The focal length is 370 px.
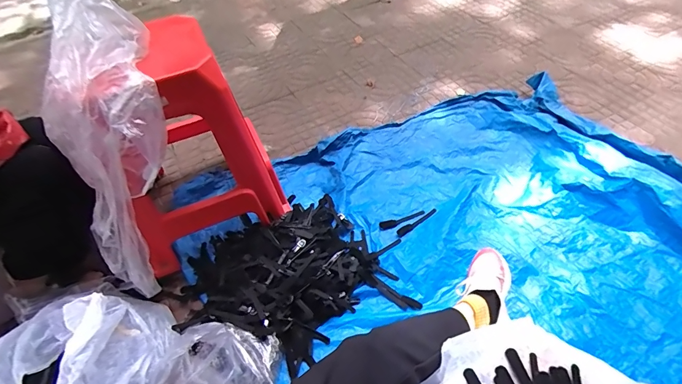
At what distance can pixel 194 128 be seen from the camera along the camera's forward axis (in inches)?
45.90

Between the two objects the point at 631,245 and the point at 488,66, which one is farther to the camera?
the point at 488,66

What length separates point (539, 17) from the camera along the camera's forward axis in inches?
74.31

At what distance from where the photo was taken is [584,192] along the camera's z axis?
41.08 inches

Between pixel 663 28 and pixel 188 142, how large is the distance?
2179mm

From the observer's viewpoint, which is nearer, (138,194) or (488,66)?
(138,194)

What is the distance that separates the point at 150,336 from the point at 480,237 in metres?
0.833

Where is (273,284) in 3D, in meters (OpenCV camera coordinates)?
(-0.158, 0.213, 0.863)

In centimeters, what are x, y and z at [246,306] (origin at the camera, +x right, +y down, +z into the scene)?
(-21.6, 26.2, 85.0)

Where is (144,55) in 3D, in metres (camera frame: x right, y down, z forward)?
(-0.408, -0.282, 0.771)

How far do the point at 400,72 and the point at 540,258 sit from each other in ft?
3.215

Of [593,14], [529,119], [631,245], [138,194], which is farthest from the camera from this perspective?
[593,14]

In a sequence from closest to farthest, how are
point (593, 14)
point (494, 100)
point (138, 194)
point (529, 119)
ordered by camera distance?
point (138, 194)
point (529, 119)
point (494, 100)
point (593, 14)

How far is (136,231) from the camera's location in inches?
30.12

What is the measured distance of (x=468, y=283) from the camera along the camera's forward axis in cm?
83.0

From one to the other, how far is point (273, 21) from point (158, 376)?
73.62 inches

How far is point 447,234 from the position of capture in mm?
1000

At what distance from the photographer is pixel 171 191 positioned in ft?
3.935

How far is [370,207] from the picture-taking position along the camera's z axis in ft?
3.620

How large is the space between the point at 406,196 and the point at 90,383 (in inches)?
33.82

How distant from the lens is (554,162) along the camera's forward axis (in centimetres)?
114.3

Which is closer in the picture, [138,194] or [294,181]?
[138,194]

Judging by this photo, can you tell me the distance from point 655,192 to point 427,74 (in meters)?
0.918
